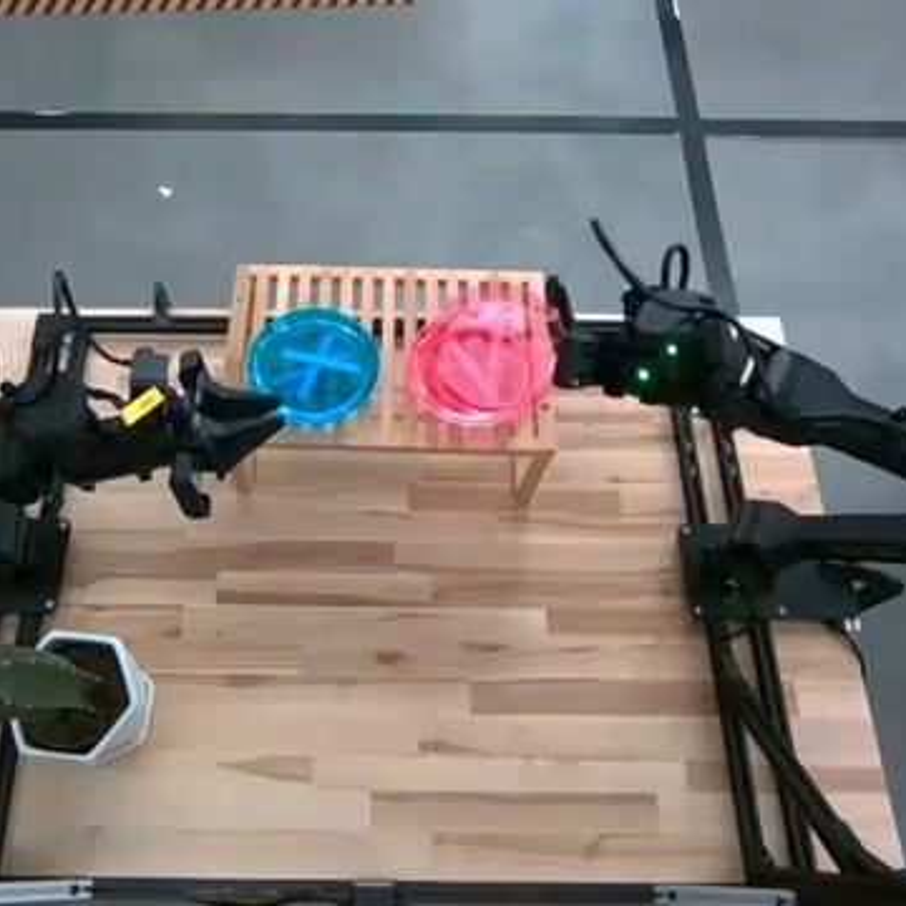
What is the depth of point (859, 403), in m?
0.695
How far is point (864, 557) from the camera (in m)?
0.823
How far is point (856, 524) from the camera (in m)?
0.826
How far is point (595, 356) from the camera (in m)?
0.796
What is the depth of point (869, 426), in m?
0.685
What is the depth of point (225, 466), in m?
0.730
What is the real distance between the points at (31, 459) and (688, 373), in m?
0.590
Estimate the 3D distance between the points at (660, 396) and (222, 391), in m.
0.423
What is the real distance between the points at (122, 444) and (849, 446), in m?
0.642
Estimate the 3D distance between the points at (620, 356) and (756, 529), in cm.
27.1
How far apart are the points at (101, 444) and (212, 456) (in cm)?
10.4
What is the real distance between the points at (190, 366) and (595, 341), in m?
0.396
